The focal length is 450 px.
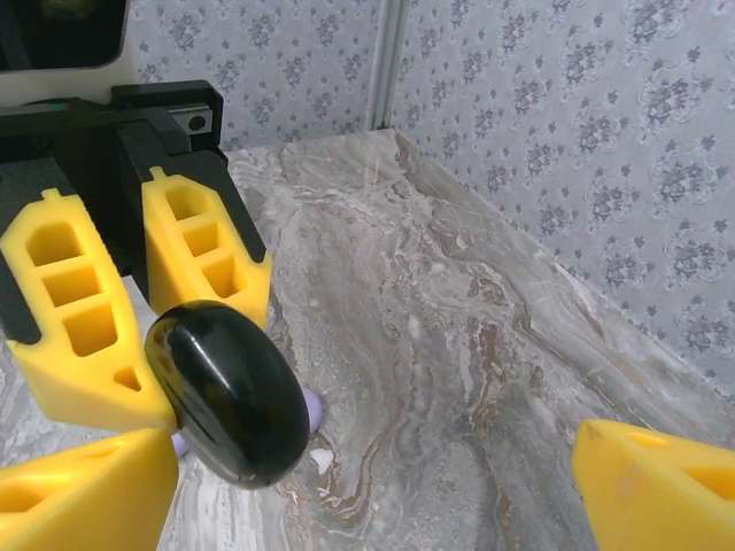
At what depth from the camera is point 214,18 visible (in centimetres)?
65.3

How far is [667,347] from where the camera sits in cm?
54.0

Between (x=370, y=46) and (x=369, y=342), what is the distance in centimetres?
59.6

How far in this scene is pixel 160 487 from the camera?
0.09 m

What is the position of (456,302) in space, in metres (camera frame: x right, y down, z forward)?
(0.104, 0.032, 0.535)

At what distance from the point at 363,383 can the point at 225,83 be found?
555 mm

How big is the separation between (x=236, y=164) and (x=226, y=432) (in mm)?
660

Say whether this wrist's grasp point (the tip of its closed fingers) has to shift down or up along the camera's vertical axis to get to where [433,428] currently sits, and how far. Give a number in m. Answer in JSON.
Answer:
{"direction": "down", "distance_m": 0.104}

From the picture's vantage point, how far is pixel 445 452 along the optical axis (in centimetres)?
39.2

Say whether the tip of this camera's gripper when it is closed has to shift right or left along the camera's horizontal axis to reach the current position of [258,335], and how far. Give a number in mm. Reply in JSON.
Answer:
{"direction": "left", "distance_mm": 26}

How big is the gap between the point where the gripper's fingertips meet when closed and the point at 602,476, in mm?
44

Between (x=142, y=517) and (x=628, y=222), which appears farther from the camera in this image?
(x=628, y=222)

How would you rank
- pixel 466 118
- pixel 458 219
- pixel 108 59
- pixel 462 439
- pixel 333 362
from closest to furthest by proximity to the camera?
pixel 108 59 < pixel 462 439 < pixel 333 362 < pixel 458 219 < pixel 466 118

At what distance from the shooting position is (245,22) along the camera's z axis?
678 mm

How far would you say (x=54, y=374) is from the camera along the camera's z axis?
97mm

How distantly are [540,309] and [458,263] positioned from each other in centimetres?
11.6

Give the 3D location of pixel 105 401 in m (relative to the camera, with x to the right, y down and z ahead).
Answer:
(-0.060, 0.029, 0.101)

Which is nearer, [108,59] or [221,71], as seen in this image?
[108,59]

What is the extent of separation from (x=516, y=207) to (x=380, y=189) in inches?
8.25

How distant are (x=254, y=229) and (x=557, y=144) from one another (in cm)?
56.7

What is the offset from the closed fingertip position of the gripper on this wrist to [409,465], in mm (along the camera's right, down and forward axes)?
(33, 126, 286)

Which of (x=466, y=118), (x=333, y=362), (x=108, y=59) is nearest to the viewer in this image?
(x=108, y=59)

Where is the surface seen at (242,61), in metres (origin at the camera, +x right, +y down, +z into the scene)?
(-0.202, -0.344, 0.713)

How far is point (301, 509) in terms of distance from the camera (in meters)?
0.34

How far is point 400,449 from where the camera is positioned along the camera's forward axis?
1.278ft

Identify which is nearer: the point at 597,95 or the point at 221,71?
the point at 597,95

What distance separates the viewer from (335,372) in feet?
1.44
